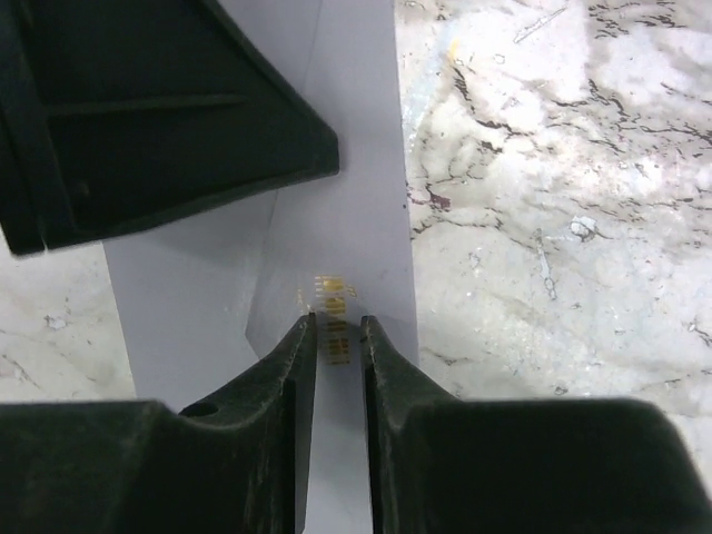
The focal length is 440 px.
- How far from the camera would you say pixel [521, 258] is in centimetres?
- 14.2 cm
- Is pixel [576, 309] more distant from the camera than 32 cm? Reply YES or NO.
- NO
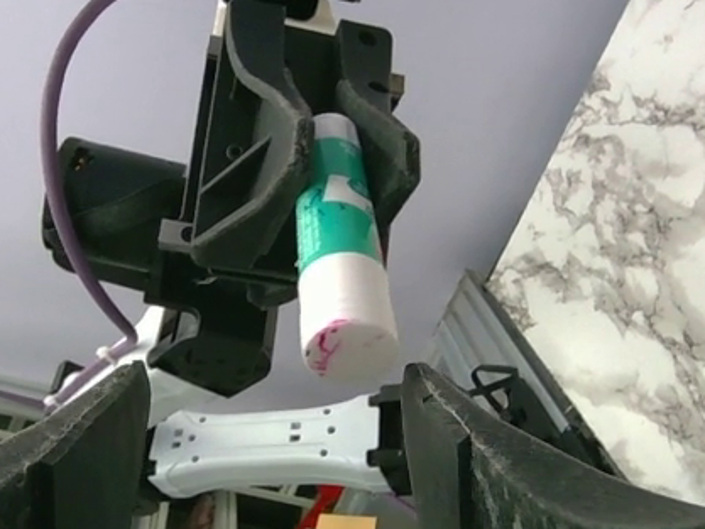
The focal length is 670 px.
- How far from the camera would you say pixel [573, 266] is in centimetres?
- 59.9 cm
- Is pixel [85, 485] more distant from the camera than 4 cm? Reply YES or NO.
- YES
